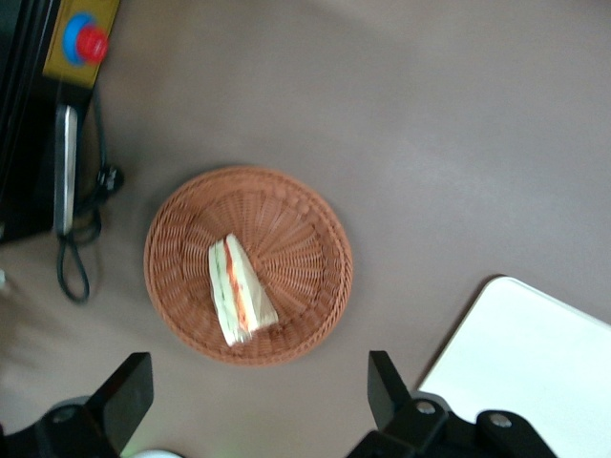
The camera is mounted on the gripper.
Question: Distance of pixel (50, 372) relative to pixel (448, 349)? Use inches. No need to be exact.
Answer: 26 in

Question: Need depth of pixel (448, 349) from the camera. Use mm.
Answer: 591 mm

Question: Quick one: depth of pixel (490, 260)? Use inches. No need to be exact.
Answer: 22 in

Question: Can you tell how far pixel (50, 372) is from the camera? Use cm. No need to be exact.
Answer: 62 cm

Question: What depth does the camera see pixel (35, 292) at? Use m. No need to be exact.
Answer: 0.59 m

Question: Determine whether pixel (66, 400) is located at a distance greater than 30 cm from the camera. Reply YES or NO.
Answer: YES

